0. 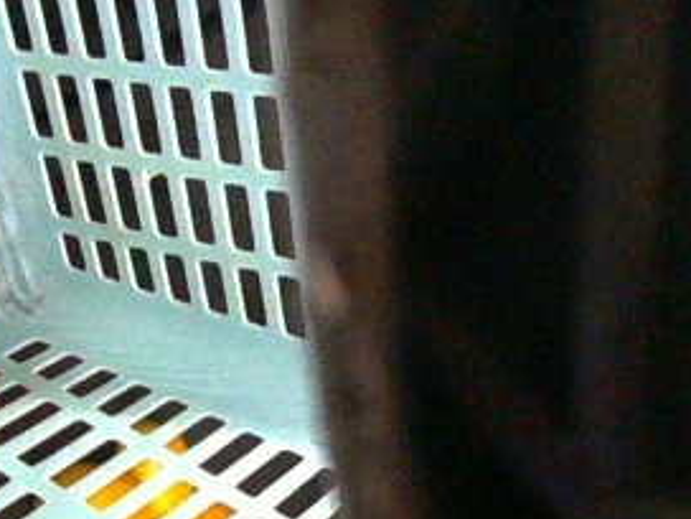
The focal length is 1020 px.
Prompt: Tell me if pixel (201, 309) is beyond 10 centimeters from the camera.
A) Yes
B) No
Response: A)

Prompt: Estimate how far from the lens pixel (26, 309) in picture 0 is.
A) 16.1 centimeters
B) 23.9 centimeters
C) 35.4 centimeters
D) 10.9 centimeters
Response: C)

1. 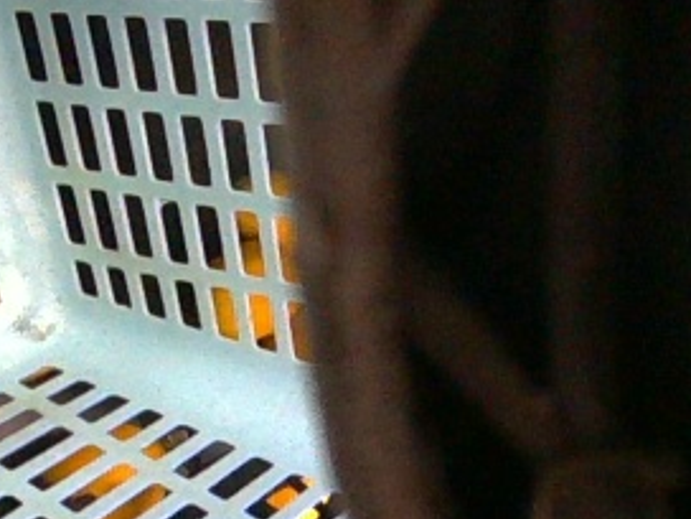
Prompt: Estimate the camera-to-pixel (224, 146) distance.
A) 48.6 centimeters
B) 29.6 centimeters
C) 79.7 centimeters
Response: B)

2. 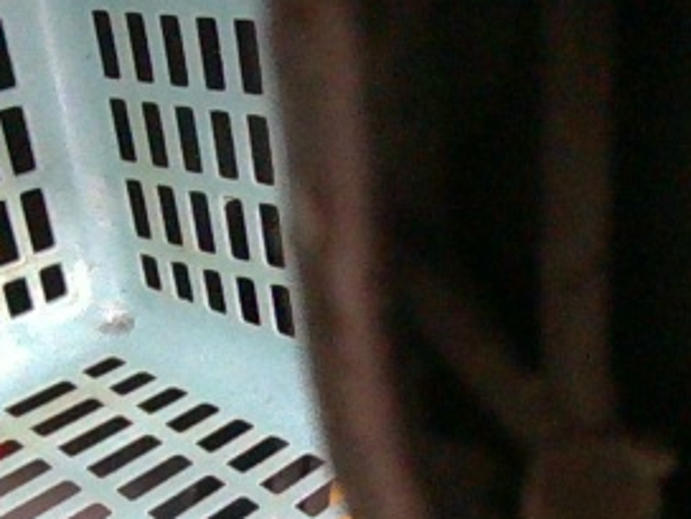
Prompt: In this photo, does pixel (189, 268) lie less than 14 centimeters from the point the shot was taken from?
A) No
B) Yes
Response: A)

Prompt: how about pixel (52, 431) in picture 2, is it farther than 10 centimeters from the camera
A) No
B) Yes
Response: B)

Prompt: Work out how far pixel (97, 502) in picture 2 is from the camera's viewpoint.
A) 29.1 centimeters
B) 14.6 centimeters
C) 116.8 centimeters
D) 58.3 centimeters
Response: A)

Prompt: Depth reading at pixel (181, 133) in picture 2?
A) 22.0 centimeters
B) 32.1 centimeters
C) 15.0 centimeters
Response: B)

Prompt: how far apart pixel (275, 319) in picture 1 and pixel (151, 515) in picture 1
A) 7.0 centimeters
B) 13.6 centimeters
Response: A)

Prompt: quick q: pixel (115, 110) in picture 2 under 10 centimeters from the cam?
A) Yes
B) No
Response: B)

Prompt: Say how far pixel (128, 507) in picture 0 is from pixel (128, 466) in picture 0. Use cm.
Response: 1.6 centimeters

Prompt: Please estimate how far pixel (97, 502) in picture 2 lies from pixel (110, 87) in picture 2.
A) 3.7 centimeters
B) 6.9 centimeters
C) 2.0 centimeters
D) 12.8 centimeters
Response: D)

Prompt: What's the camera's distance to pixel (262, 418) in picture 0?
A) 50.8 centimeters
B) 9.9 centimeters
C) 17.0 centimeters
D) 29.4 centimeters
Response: D)

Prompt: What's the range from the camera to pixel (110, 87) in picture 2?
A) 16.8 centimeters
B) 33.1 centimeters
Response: B)

